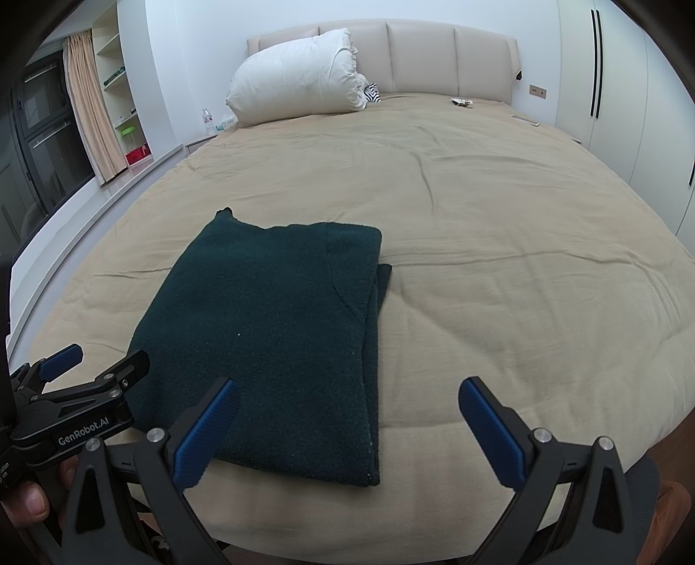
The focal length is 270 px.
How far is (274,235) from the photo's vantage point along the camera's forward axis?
275 millimetres

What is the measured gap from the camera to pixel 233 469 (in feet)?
0.510

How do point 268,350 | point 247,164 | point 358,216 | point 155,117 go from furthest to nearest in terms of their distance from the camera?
point 155,117, point 247,164, point 358,216, point 268,350

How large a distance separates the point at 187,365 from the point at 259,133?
998mm

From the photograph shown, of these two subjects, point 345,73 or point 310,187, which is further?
point 345,73

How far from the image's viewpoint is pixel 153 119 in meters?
1.193

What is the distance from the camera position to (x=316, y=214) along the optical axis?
1.206ft

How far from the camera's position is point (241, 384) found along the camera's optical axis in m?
0.163

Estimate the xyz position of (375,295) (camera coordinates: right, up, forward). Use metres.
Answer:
(0.022, 0.006, 0.213)

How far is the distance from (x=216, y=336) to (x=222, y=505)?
0.131 meters

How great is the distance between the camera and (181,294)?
0.702ft

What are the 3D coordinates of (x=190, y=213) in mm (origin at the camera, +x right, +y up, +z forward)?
(-307, 174, 431)

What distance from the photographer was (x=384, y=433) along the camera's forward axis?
0.169 meters

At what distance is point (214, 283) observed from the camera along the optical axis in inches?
8.73

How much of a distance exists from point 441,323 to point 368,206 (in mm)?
221

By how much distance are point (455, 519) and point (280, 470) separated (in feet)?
0.383

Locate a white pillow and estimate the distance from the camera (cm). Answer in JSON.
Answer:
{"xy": [300, 78], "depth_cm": 81.8}

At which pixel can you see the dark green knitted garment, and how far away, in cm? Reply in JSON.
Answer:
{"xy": [269, 326], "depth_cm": 19.2}

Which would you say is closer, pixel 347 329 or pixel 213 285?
pixel 347 329
